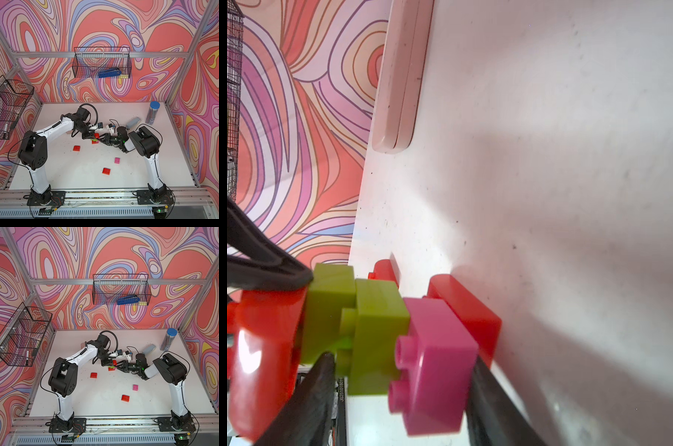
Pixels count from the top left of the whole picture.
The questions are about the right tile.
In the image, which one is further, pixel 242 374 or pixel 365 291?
pixel 365 291

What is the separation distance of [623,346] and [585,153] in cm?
5.0

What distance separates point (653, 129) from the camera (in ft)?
0.227

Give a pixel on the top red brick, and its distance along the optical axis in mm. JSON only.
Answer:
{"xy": [265, 359], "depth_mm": 66}

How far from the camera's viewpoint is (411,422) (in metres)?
0.079

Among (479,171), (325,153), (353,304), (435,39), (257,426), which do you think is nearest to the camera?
(257,426)

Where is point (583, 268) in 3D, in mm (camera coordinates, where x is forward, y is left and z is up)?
(82, -38, -13)

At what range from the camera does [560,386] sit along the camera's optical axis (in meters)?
0.086

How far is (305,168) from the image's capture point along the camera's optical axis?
553 mm

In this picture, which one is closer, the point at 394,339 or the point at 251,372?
the point at 251,372

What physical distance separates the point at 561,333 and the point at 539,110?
73 millimetres

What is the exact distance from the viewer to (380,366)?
0.087m

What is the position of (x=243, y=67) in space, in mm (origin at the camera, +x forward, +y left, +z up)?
(454, 438, 310)

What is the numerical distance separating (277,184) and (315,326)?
59.0 cm

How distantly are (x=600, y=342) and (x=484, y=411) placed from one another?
0.037 m

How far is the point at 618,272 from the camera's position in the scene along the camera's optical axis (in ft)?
0.242

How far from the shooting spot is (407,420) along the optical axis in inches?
3.15

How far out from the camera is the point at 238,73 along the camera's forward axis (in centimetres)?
44.1
